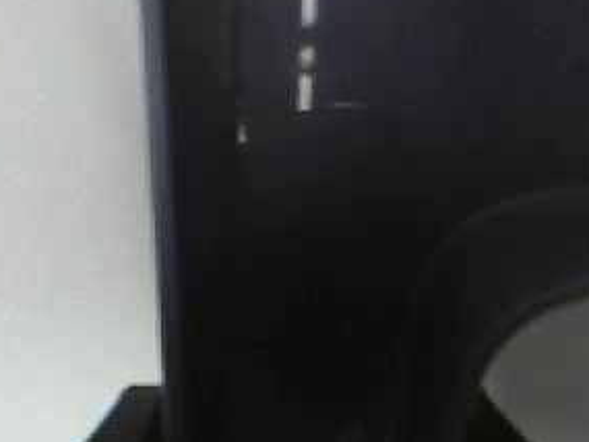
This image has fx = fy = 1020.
Give me the depth of pixel (34,213). No need to be exact. Spell it out.
fifteen centimetres

What depth would a depth sensor at the camera report for pixel (104,127)? No need to be exact. Spell it out.
fourteen centimetres

I need the actual distance from pixel (19,343) to pixel (135,296), not the on-screen one. No need to be exact. Spell it out.
two centimetres

How far into the scene is pixel (42,259), counting from the camera? No need to be exact. Spell it out.
fifteen centimetres

